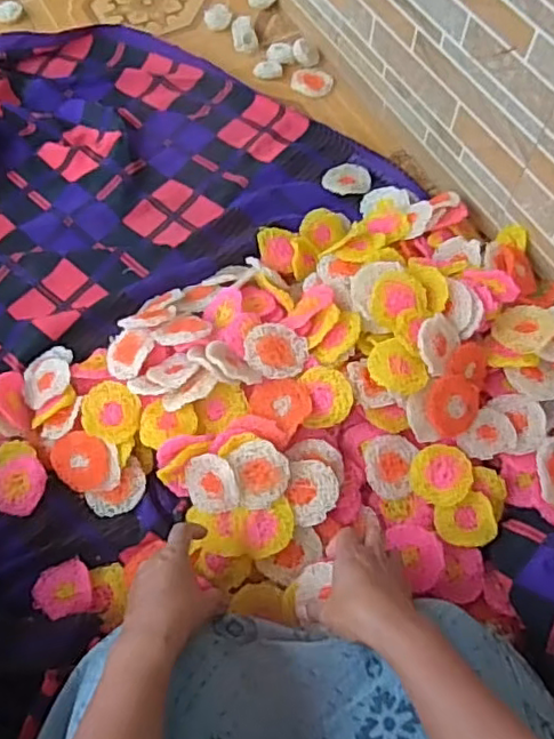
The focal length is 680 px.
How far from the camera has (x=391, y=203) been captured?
90.8cm

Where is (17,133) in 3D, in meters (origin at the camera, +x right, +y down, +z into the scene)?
(-0.379, -0.346, 0.966)

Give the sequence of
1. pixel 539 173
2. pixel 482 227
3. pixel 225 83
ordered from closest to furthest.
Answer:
pixel 539 173 < pixel 482 227 < pixel 225 83

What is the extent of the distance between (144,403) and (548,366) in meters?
0.44

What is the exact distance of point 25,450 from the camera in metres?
0.74

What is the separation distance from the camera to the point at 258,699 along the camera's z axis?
1.824 ft

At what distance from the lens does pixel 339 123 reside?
101.2 cm

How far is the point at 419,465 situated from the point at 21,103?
30.36 inches

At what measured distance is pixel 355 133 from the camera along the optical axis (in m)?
1.01

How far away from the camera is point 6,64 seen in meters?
1.02

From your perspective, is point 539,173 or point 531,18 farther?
point 539,173

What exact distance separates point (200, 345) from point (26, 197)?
15.41 inches

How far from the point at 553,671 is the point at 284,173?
677mm

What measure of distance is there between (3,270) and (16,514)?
1.075 feet

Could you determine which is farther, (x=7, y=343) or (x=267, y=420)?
(x=7, y=343)

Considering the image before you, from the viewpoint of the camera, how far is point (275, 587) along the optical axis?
2.175ft

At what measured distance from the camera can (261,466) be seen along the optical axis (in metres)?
0.68

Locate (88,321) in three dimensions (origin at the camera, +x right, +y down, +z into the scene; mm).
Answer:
(-233, -59, 828)

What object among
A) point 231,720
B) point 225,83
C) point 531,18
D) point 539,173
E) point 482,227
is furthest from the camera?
point 225,83

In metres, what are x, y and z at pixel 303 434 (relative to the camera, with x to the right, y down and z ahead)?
(0.027, 0.069, 0.735)

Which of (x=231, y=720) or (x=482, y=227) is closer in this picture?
(x=231, y=720)

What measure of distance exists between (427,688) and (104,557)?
1.188 ft

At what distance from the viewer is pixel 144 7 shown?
111.8 centimetres
